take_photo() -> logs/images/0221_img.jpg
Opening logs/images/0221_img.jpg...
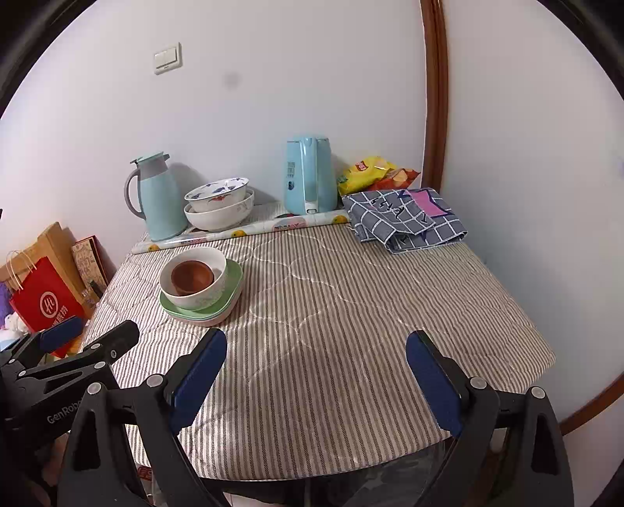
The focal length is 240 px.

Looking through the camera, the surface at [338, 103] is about 0.59m away.
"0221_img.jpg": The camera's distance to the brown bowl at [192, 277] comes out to 0.36m.
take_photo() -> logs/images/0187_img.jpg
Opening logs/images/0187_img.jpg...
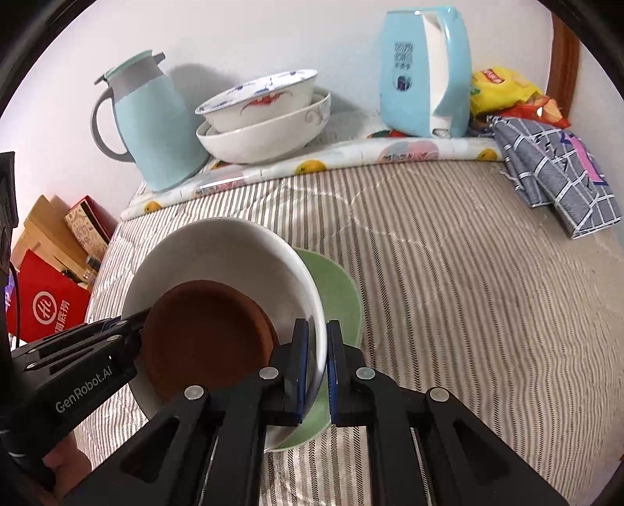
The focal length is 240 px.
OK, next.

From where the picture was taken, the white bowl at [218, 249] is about 0.13m away.
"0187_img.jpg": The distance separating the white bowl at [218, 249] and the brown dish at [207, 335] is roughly 0.05m.
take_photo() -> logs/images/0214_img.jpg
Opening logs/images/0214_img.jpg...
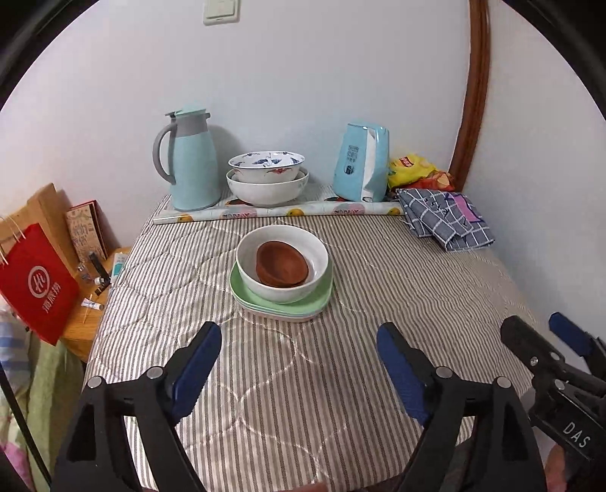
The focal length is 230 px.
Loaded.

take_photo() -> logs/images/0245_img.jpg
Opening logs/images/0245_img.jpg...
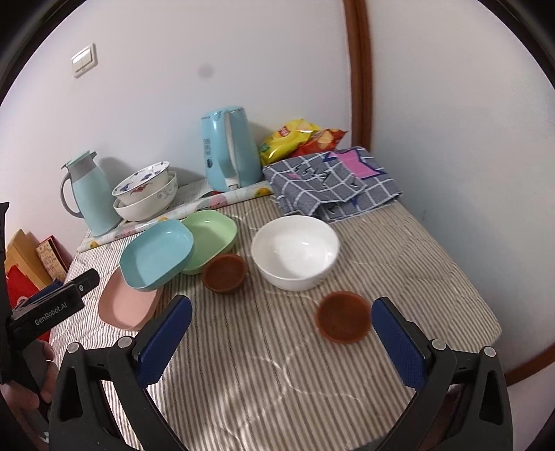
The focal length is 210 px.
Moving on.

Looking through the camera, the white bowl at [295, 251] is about 0.34m away.
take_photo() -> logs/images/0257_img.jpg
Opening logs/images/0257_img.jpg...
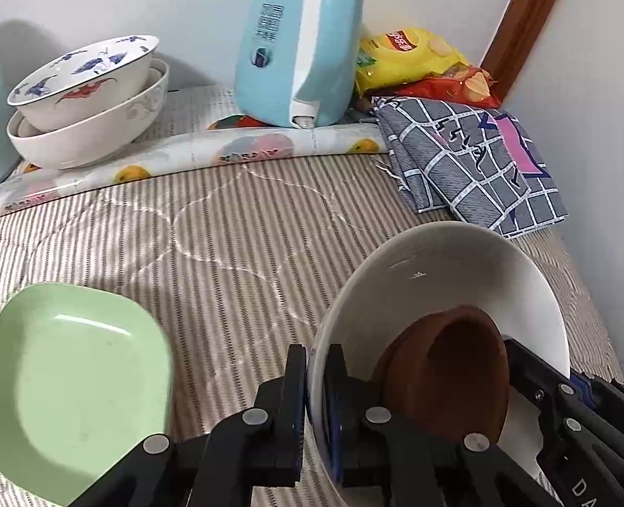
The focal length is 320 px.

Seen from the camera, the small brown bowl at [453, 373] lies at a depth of 0.12m.
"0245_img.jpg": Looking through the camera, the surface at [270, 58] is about 0.45m away.
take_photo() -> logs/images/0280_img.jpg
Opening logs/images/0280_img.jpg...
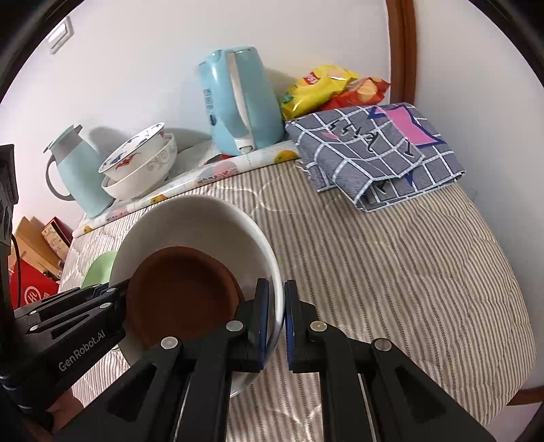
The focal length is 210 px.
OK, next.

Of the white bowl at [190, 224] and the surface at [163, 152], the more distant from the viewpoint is the surface at [163, 152].
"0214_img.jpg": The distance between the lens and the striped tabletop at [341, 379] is 0.26m.
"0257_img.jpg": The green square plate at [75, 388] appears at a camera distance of 0.16m.
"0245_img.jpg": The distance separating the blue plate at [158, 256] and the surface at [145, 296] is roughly 0.08m.
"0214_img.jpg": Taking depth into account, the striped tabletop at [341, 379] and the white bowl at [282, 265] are 0.17m apart.
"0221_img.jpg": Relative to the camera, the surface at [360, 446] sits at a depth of 0.21m.
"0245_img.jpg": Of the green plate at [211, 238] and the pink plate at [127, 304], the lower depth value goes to the pink plate.
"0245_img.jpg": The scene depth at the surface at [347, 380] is 0.21m.
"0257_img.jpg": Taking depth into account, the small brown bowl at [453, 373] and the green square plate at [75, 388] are 0.23m apart.
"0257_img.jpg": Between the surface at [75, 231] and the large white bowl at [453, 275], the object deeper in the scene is the surface at [75, 231].
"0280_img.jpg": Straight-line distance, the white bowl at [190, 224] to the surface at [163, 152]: 0.29m.
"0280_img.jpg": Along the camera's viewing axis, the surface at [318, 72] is 0.34m out.
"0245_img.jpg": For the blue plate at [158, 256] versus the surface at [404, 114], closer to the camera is the blue plate at [158, 256].
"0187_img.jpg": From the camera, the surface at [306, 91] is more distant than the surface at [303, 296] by 0.12m.
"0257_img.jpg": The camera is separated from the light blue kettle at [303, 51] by 0.27m.
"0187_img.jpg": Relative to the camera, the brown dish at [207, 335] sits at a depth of 0.12m.
